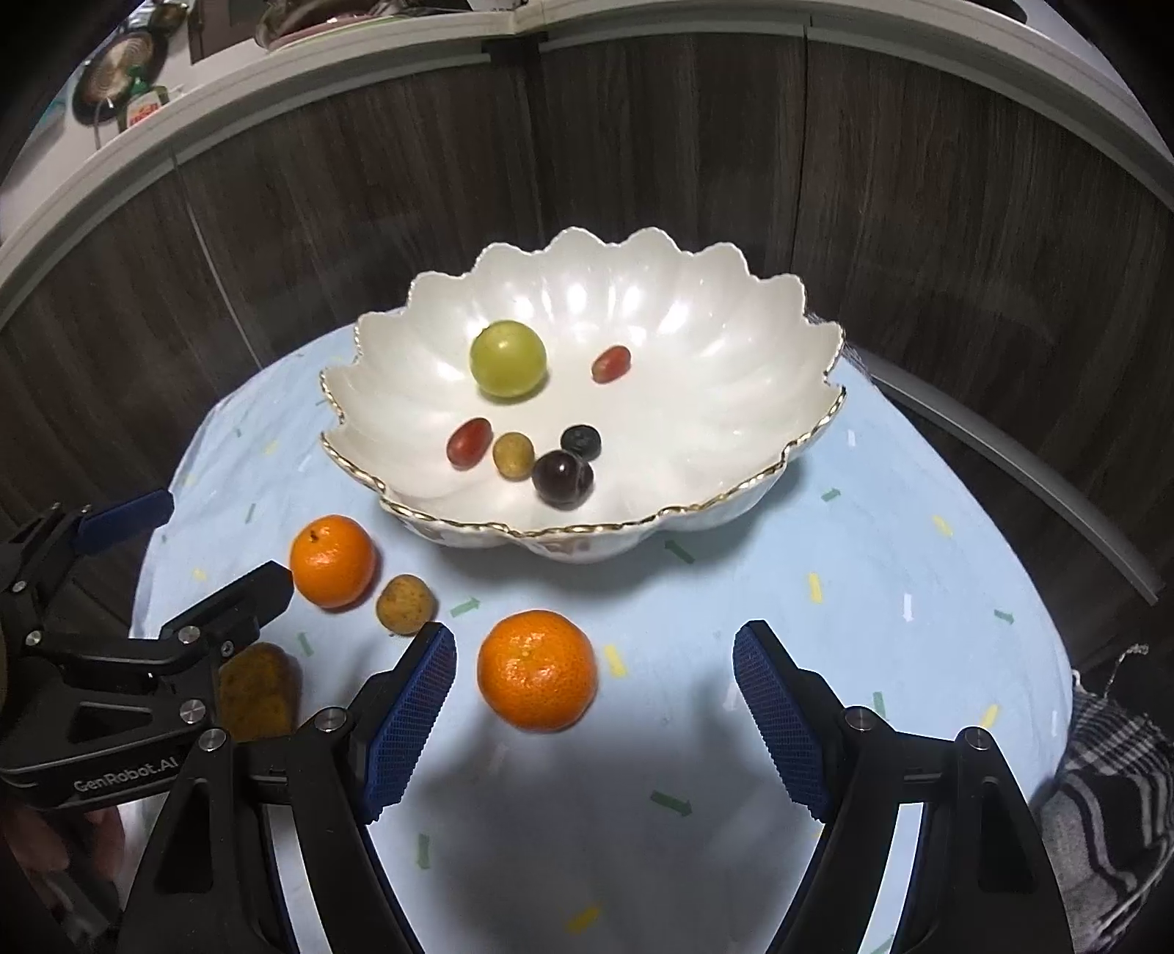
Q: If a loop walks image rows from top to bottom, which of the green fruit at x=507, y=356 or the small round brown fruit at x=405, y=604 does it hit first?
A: the green fruit
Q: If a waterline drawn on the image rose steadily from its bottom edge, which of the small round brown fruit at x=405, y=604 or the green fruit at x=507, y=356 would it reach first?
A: the small round brown fruit
